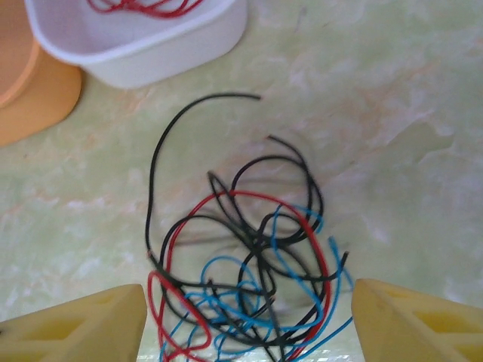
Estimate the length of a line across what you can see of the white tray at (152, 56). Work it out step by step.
Actual size ~ 14.2 cm
Opposite edges: (41, 44), (236, 44)
Size in pixels = 236 - 41 = 195 px
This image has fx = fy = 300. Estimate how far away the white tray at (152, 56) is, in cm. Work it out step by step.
Distance = focal length * actual size / size in pixels = 300 * 14.2 / 195 = 21.8 cm
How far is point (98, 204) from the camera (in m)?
0.249
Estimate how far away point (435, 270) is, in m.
0.204
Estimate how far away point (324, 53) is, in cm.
24.4
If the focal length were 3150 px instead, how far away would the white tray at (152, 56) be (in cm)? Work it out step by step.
Distance = focal length * actual size / size in pixels = 3150 * 14.2 / 195 = 229.4 cm
